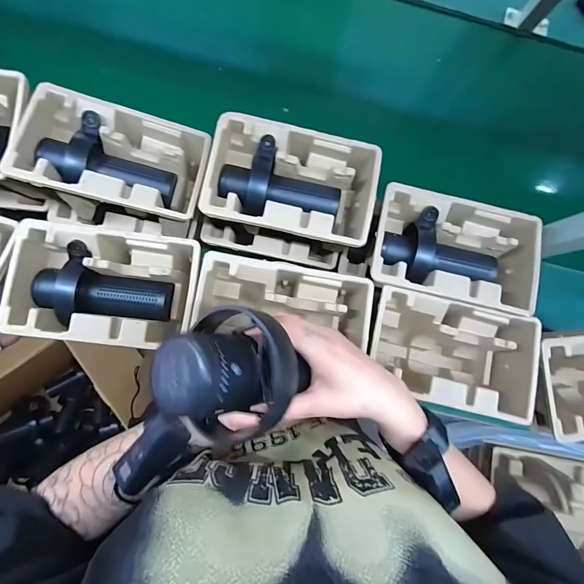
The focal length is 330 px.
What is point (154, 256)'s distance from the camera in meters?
0.549

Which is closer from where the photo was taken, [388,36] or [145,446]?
[145,446]

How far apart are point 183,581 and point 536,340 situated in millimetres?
484

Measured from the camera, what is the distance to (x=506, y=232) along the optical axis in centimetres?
48.9

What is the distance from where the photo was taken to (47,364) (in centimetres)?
123.3

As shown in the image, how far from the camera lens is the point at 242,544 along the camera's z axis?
0.668 ft

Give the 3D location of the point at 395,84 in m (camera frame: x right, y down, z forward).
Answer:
(0.318, -0.638, 1.028)

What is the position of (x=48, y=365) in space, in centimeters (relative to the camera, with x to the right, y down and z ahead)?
(-90.2, 27.4, 123.5)

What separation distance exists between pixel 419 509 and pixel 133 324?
354mm

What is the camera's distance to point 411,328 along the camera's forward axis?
526 millimetres

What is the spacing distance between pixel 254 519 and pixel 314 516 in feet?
0.132

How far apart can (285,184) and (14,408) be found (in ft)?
4.435

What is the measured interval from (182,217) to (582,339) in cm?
58.5

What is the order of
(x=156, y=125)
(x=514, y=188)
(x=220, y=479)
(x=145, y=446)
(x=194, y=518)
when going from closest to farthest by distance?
(x=194, y=518) < (x=220, y=479) < (x=145, y=446) < (x=156, y=125) < (x=514, y=188)

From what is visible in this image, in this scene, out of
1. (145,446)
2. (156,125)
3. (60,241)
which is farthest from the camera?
(156,125)

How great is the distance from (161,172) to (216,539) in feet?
1.516

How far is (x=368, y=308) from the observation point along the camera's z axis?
1.437ft

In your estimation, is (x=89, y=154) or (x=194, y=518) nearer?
(x=194, y=518)

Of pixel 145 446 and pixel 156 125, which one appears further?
pixel 156 125

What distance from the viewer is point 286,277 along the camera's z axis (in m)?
0.497

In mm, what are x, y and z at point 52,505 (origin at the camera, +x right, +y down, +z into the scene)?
(-214, 191, 298)

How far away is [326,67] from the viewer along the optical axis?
3.214 ft

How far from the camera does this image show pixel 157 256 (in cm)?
55.1
